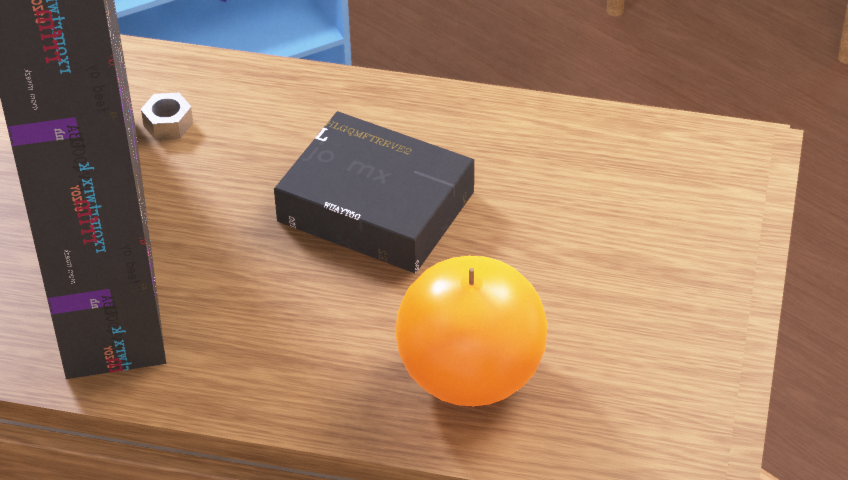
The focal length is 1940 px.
### What's the camera-distance offset of the spot at pixel x=141, y=128 beyond the spot at pixel x=120, y=119?
around 255 mm

### How much distance separates the camera from the nut at x=165, y=108?
around 1157 mm

### In this picture, how far from the camera is the spot at pixel x=152, y=466?
around 1004 mm

### i need the depth for the box at x=375, y=191
around 1074 mm

### How far does the spot at pixel x=499, y=88 lie from the point of view of this shot?
around 1173 mm

### Less than 3000 mm from the camera: is that where the spot at pixel x=140, y=169 is? Yes or no?
yes

### Please determine how far apart the spot at pixel x=141, y=128 and the spot at pixel x=499, y=88 are.
around 216 mm

